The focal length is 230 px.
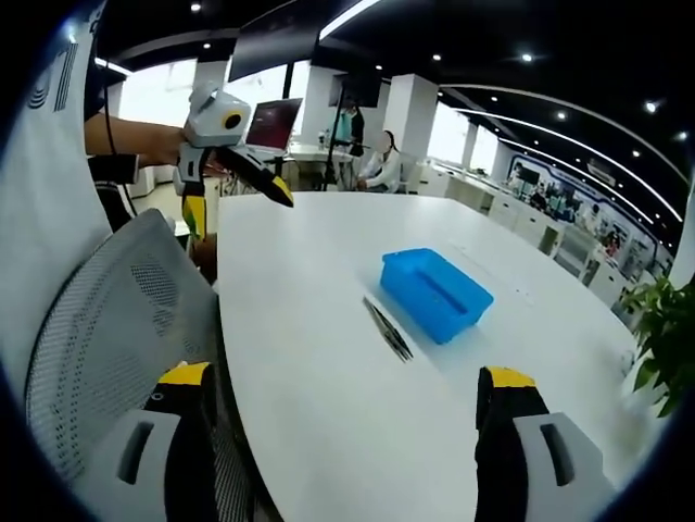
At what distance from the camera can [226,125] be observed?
0.203 metres

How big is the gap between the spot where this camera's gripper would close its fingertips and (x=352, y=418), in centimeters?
11.0

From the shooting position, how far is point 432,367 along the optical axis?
0.846 feet

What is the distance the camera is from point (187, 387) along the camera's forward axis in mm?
70

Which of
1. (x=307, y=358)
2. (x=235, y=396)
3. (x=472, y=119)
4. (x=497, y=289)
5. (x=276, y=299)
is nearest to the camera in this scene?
(x=235, y=396)

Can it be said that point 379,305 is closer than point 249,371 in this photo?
No

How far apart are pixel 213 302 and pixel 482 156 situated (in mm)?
6928

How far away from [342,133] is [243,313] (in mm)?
1995

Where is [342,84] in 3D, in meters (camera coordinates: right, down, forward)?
(-0.055, -1.594, 1.552)

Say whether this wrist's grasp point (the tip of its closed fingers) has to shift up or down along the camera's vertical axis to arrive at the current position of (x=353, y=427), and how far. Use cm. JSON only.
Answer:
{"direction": "down", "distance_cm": 9.4}

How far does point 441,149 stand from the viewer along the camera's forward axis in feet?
14.887

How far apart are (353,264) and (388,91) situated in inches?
199.63

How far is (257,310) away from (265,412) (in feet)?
0.479

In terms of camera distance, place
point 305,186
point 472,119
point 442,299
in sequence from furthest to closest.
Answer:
point 472,119
point 305,186
point 442,299

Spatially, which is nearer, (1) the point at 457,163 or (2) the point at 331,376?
(2) the point at 331,376

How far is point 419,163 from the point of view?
3.388m

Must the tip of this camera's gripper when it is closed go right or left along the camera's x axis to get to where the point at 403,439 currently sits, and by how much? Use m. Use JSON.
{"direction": "right", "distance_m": 0.049}

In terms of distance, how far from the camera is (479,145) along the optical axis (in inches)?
192.11

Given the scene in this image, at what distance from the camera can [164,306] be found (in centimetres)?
18.9

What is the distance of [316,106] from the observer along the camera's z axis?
348.6 centimetres

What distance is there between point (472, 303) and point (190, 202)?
0.445 metres

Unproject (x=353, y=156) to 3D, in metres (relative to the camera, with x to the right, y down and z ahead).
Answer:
(0.051, -1.227, 2.354)

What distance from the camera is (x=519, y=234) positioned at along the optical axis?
2.095 meters

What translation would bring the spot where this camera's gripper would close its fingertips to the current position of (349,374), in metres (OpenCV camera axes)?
(-0.004, 0.058, 0.111)

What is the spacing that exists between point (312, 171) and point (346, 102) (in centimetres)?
108.5

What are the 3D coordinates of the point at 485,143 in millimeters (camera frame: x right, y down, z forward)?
(3825, -3443, 4906)

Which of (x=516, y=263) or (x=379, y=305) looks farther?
(x=516, y=263)
